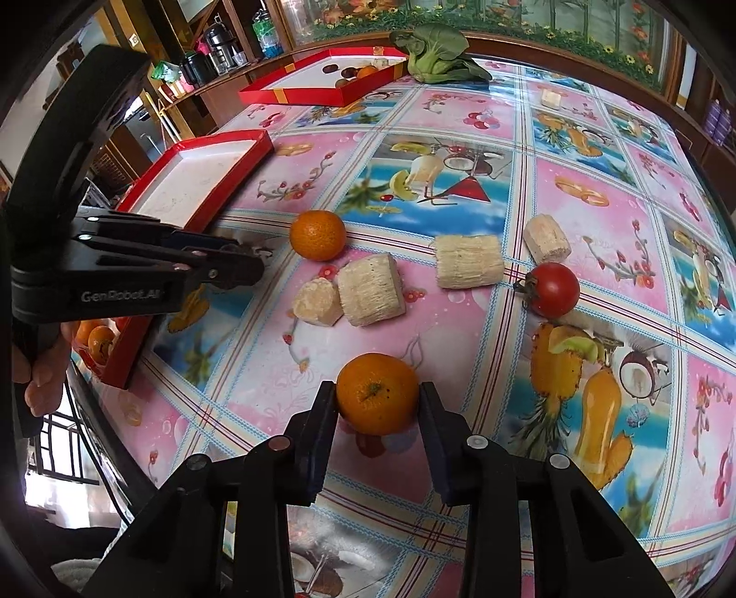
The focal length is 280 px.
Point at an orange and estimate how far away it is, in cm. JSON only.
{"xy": [376, 387], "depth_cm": 10.5}
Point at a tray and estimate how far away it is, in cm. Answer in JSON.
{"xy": [292, 83], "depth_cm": 37.5}
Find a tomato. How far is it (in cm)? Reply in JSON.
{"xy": [550, 287], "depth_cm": 12.0}
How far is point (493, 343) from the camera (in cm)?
13.9
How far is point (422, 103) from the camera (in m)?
0.269
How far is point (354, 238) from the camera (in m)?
0.184
